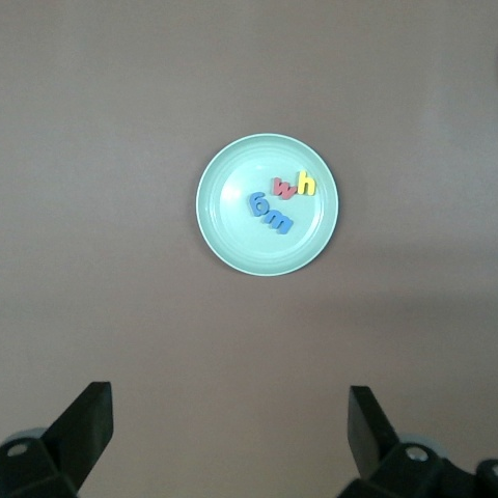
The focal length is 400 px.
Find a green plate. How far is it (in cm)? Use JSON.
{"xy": [223, 229], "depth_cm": 59.0}
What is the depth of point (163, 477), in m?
0.642
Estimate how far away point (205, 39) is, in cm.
56.9
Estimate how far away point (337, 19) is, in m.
0.563
